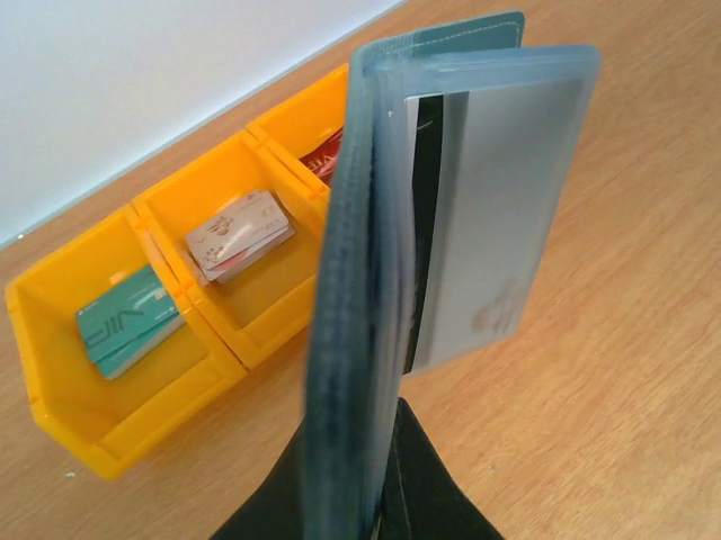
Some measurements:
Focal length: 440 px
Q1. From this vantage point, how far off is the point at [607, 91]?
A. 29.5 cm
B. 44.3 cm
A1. B

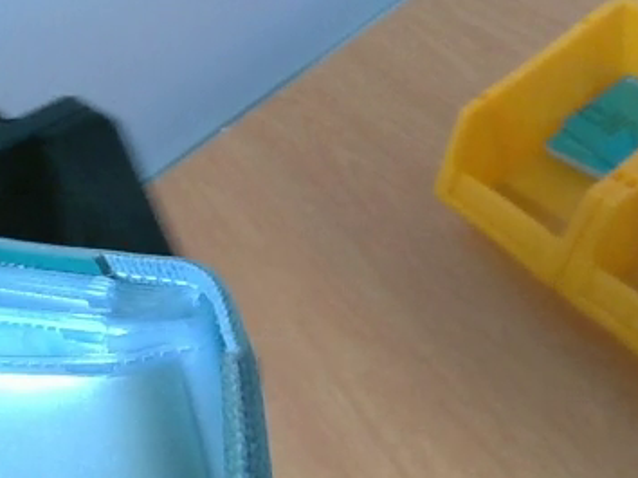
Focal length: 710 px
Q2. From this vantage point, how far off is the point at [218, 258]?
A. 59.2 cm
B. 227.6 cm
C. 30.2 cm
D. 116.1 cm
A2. A

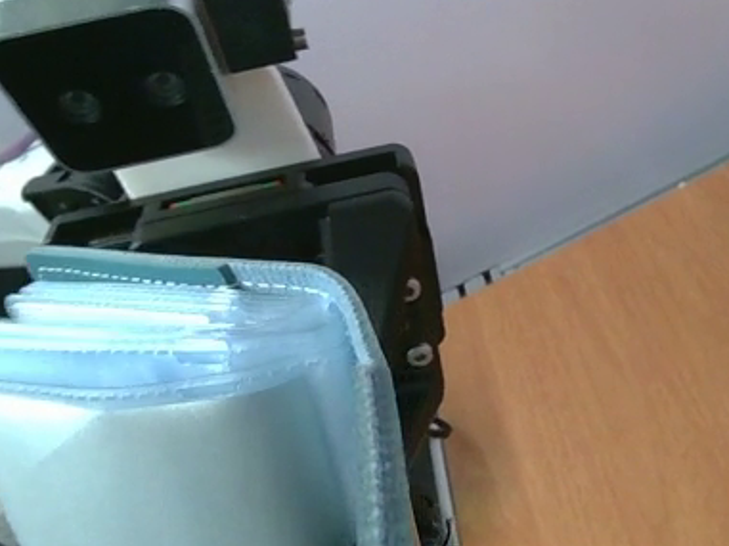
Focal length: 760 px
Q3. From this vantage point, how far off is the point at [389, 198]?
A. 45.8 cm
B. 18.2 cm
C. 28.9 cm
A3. B

